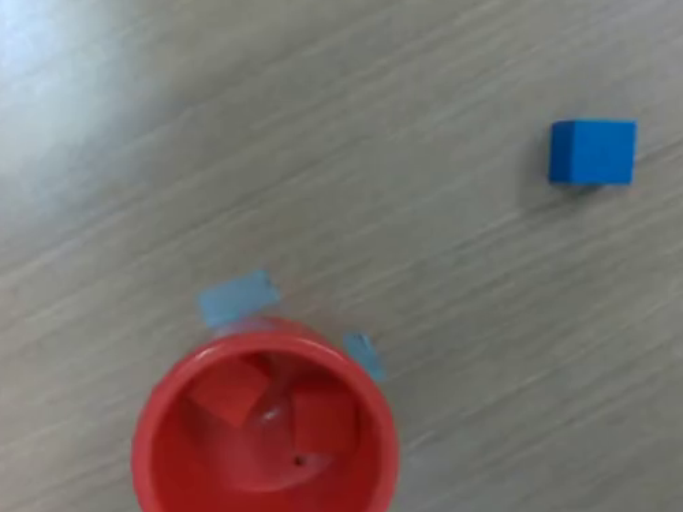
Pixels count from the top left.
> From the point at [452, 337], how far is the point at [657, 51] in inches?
That's roughly 5.9 inches.
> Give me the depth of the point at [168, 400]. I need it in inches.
11.4 inches, roughly.
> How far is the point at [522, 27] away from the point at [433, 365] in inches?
5.9 inches or so.
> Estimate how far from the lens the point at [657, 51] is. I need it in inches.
The point at [657, 51] sits about 14.4 inches away.
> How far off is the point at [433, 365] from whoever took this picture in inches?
I'd say 14.8 inches.
